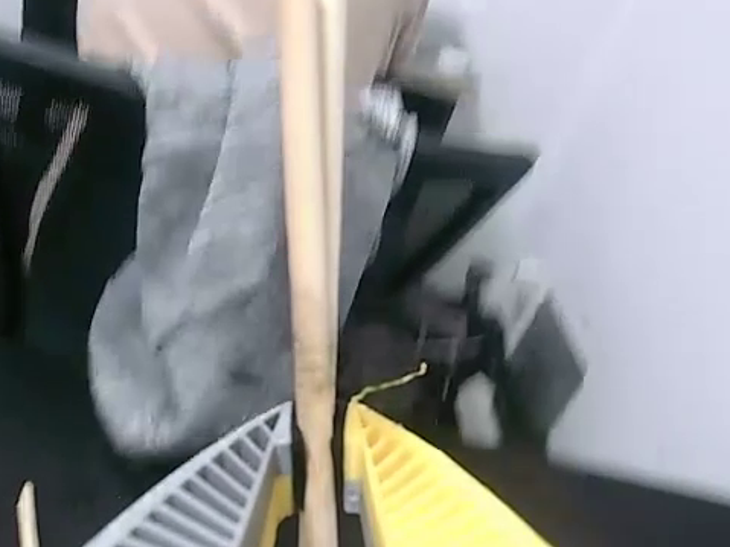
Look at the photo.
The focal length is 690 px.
point 26,346 range from camera (centimeters) ... 52
point 16,494 vs point 467,395 closest ... point 16,494
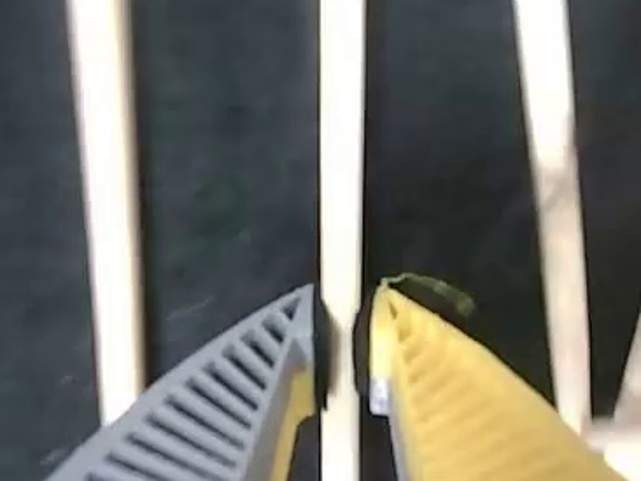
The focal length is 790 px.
point 58,385 range from camera (centimeters) ... 14
point 478,308 vs point 200,410 closest ... point 200,410
